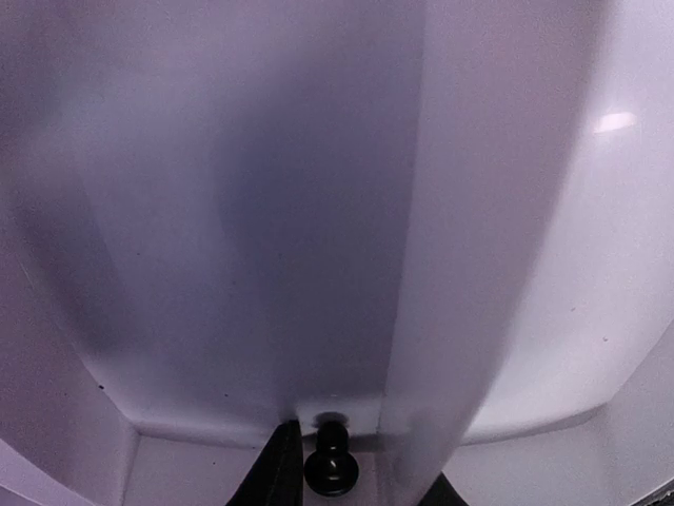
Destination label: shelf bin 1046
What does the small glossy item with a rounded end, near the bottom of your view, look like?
A black chess pawn

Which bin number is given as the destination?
Bin 1046

what is distance of the point at (166, 279) to the camera
Answer in centimeters.
Around 6.5 cm

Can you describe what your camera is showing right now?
I'm looking at smooth, pale surfaces with a slight purple tint, which look like the inside of a container. A broad pale strip runs down through the view, and soft shadows fall across the left side. Near the bottom there is a small, shiny black object beside dark pointed shapes that are probably my gripper's fingers.

For this image, determine the depth of the black pawn near (332, 464). Answer in centimeters.
Around 8.7 cm

Depth estimate for the point at (538, 416), please. Answer in centimeters.
Around 9.9 cm

camera distance: the point at (147, 435) less than the point at (435, 230)? Answer yes or no.
No

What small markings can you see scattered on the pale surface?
A few tiny dark specks

